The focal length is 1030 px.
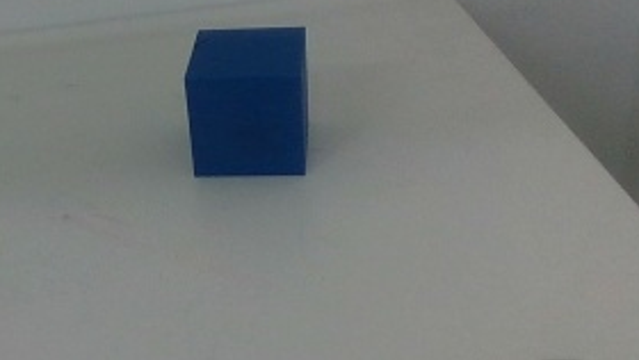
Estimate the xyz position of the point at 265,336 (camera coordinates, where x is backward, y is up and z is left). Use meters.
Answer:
(-0.362, -0.055, 0.019)

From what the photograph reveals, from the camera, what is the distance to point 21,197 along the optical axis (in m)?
0.449

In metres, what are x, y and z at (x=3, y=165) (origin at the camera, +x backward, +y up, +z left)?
(-0.474, 0.007, 0.149)

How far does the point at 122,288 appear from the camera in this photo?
38.8cm

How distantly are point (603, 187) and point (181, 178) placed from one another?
0.174 meters

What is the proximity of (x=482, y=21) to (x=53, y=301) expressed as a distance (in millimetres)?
392

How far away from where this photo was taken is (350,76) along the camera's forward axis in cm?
54.1

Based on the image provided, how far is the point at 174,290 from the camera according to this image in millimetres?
386

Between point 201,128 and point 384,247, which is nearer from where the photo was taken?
point 384,247

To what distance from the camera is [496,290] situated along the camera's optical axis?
0.383m

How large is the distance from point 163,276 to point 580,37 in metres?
0.404

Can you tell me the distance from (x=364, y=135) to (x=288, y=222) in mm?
80

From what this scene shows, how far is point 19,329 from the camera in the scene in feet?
1.206

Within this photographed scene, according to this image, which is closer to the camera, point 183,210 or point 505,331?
point 505,331

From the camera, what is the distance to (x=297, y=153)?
0.449m

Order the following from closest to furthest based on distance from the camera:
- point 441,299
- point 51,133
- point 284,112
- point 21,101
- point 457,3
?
point 441,299 → point 284,112 → point 51,133 → point 21,101 → point 457,3

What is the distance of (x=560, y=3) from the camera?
68.7 centimetres

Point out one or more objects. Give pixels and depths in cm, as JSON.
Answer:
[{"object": "blue cube", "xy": [247, 101], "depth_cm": 43.2}]
